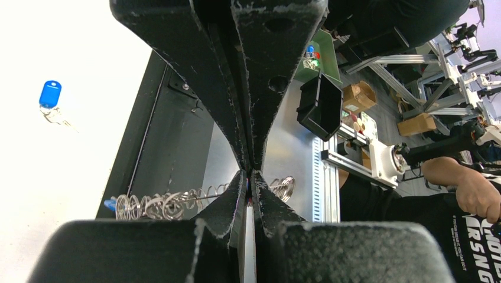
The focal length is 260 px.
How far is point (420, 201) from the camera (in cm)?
87.2
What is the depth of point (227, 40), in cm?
8.2
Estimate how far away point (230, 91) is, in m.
0.101
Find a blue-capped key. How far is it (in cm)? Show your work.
Position in the image: (51, 91)
Opposite edges: (46, 108), (55, 80)
Apparent size = sqrt((55 - 46)**2 + (108 - 80)**2) = 29 px
Real size ~ 4.7 cm
Depth = focal length * real size / apparent size = 260 * 4.7 / 29 = 42.1 cm
